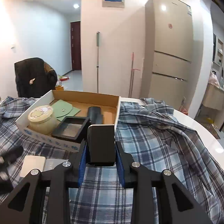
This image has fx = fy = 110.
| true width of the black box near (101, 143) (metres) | 0.03 |
